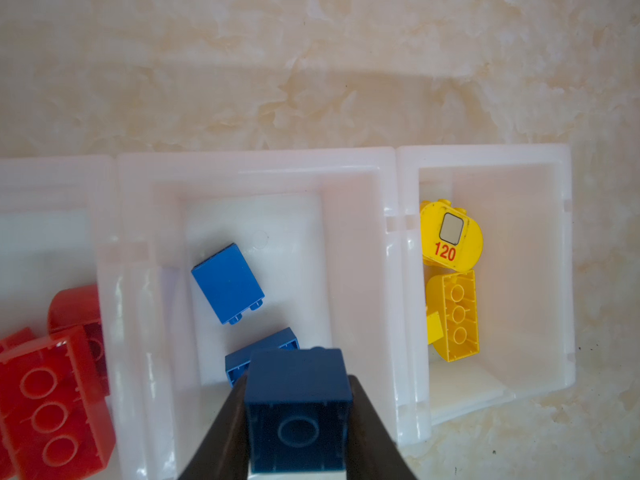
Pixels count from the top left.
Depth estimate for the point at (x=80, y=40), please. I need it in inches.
5.8 inches.
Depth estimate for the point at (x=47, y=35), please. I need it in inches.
5.6 inches.
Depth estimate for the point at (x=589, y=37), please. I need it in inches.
11.6 inches.
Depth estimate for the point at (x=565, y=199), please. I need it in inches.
6.9 inches.
